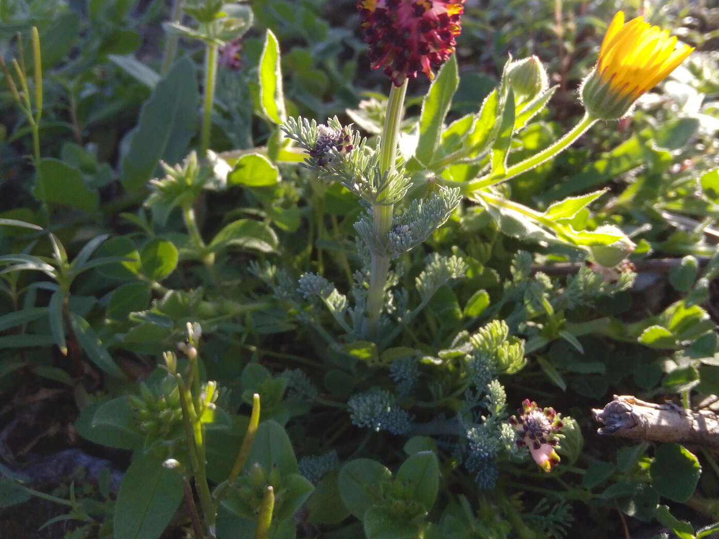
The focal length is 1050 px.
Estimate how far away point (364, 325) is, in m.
0.209
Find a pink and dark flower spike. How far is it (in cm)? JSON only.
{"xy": [411, 7], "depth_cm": 17.6}
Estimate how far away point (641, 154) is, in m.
0.247
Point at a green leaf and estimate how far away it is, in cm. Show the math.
Location: (163, 126)
Edge pixels: (130, 191), (192, 64)
Size in the image = sqrt((192 - 130)**2 + (191 - 64)**2) = 141 px
Real size ~ 3.5 cm
Distance from the camera = focal length * real size / size in the image = 1050 * 3.5 / 141 = 26.1 cm
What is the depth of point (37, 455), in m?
0.222
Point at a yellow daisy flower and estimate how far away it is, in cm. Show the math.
Location: (630, 66)
Edge pixels: (587, 112), (663, 30)
Size in the image = sqrt((663 - 587)**2 + (112 - 30)**2) = 112 px
Real size ~ 2.1 cm
Distance from the camera = focal length * real size / size in the image = 1050 * 2.1 / 112 = 19.7 cm
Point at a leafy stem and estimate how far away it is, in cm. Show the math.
Location: (386, 207)
Edge pixels: (371, 336), (396, 86)
Size in the image = sqrt((396 - 371)**2 + (336 - 86)**2) = 251 px
Real size ~ 4.4 cm
Distance from the camera = focal length * real size / size in the image = 1050 * 4.4 / 251 = 18.4 cm
